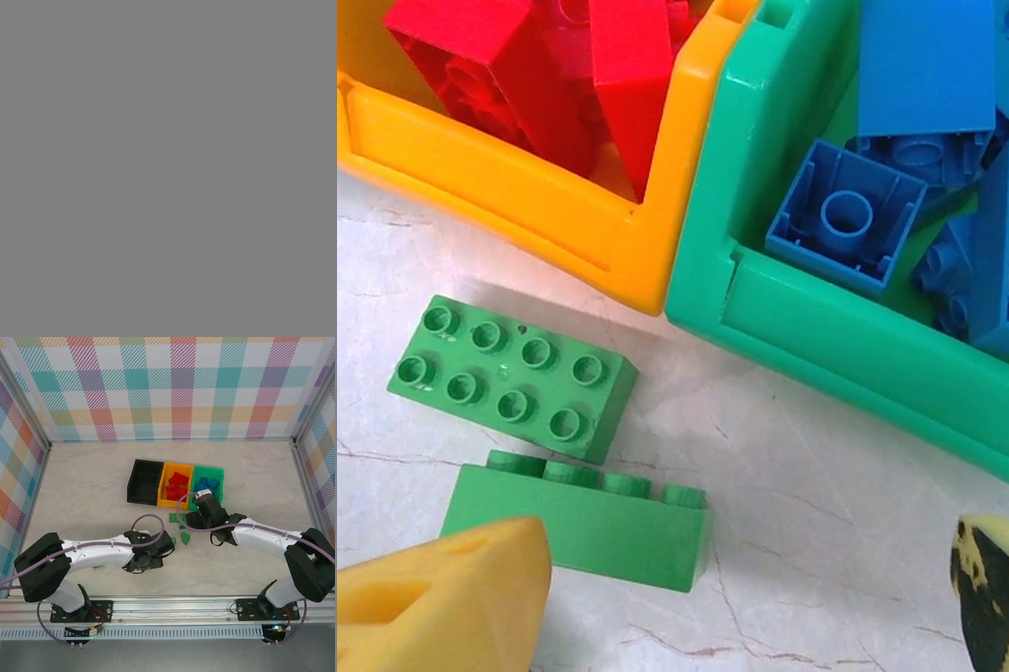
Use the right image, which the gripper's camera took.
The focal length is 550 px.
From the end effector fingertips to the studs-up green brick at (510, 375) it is 9.6 centimetres.
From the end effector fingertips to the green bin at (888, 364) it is 6.0 centimetres.
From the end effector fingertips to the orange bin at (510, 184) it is 11.5 centimetres.
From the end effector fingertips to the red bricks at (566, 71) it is 14.6 centimetres.
